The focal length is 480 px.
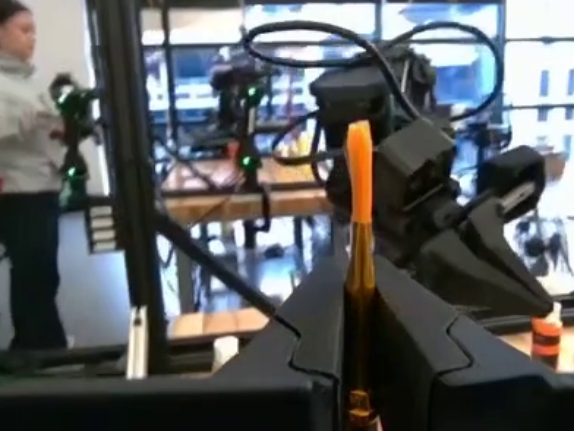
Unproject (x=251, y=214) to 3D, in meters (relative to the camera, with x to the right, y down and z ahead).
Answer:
(-0.120, -0.004, 1.653)

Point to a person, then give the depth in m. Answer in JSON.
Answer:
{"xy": [12, 173], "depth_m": 1.863}

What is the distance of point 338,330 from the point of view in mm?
71

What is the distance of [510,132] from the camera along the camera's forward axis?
475.2cm

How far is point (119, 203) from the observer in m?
0.60

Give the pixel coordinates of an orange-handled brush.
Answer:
[358,191]

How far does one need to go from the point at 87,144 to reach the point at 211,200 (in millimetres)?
492

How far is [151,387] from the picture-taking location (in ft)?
0.12

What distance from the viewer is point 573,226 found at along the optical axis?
3.74m

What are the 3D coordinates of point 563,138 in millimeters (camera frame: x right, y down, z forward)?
(2872, -798, 4732)

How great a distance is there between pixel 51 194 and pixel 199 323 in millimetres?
1420

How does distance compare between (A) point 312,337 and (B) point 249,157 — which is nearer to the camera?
(A) point 312,337

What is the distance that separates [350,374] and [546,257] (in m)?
2.76

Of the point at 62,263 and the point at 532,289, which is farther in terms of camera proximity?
the point at 62,263

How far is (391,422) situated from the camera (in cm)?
8.1

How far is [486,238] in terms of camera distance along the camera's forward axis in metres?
0.30

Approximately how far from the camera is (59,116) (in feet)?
5.89

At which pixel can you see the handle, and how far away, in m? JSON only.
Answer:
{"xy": [358, 305], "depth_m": 0.088}

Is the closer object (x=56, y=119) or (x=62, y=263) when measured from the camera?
(x=56, y=119)

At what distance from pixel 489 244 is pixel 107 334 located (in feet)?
7.93
